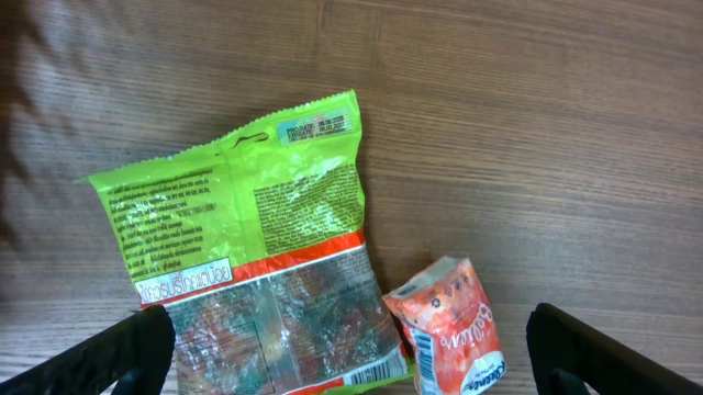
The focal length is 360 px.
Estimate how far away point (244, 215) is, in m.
0.19
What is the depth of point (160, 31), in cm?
20.2
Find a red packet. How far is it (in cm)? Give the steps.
Position in the image: (441, 305)
Endpoints: (412, 343), (491, 314)
Span in the image = √((491 − 412)² + (343 − 314)²) = 84 px
Physical span ≈ 4.7 cm
Distance = focal length × physical span ÷ span in the image = 360 × 4.7 ÷ 84 = 20.1 cm
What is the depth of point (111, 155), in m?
0.20
